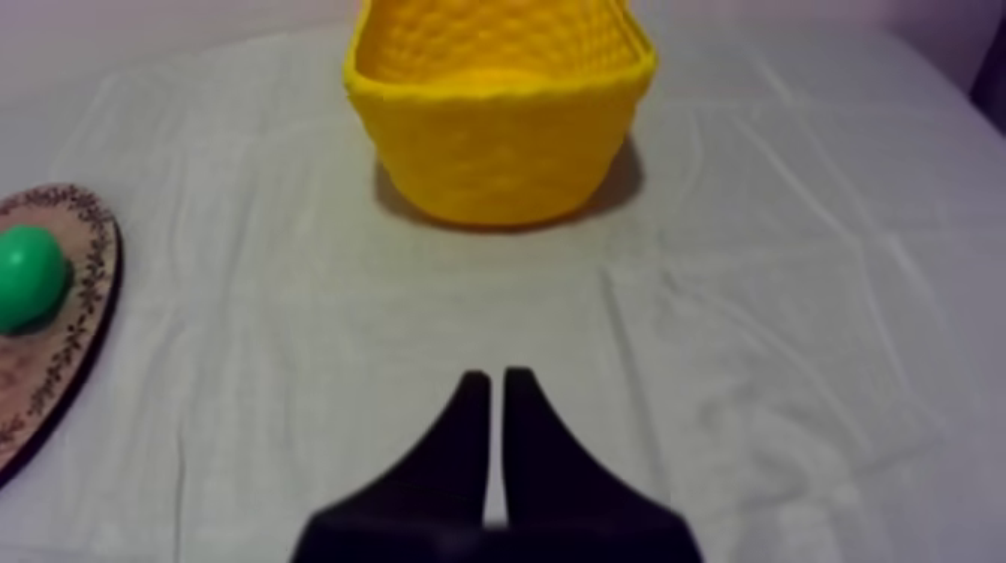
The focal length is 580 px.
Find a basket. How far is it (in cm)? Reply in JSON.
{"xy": [502, 142], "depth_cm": 30.1}
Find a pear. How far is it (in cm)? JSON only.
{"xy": [29, 276], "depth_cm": 27.4}
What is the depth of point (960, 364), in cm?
29.5
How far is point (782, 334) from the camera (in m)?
0.311
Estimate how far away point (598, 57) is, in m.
0.406
